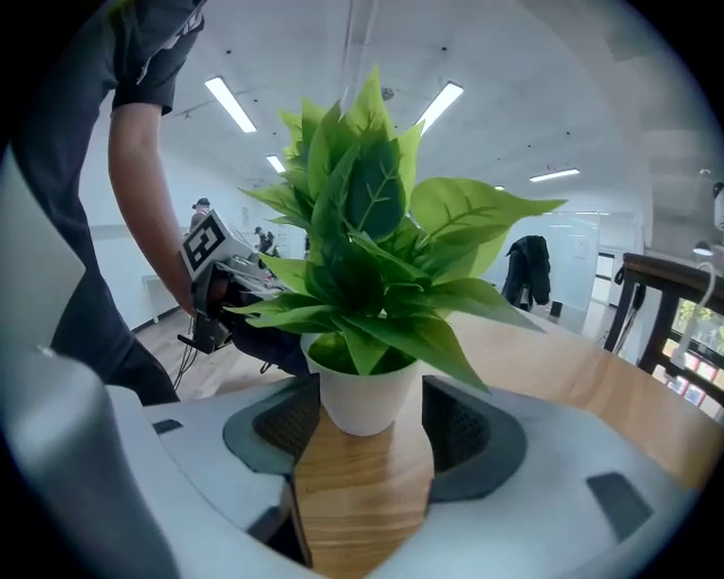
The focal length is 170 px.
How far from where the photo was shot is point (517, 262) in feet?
4.315

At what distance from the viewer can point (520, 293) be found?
1.414m

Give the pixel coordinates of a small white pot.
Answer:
(364, 396)
